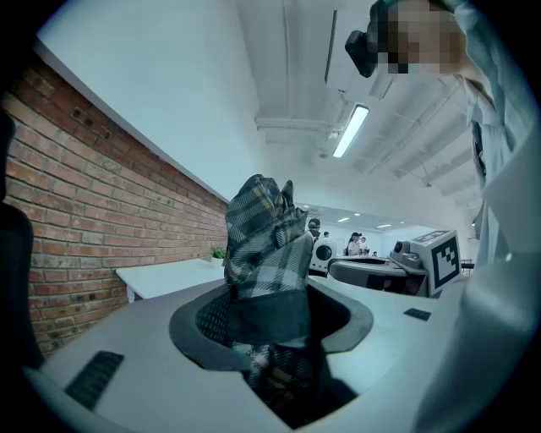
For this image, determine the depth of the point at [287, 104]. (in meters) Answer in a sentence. In camera coordinates, the point at [287, 104] has a depth of 1.79 m.
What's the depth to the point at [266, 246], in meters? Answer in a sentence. Relative to the camera, the point at [266, 246] sits at a depth of 0.09 m.
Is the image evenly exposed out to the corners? No, the corners fall off to black from the wide fisheye-style lens.
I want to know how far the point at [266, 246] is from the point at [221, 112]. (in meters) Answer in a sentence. The direct distance between the point at [266, 246] and the point at [221, 112] works out to 1.49 m.
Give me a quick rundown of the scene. A bunch of plaid fabric stands upright in a dark opening in the middle of a pale surface. There's a brick wall on the left, a person in light clothing leaning in at the right with their face pixelated, and a bright white room with a few people far in the back.
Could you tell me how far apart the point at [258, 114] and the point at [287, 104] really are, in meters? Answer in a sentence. A string stretched from the point at [258, 114] to the point at [287, 104] would measure 0.55 m.
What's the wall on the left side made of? Reddish brick
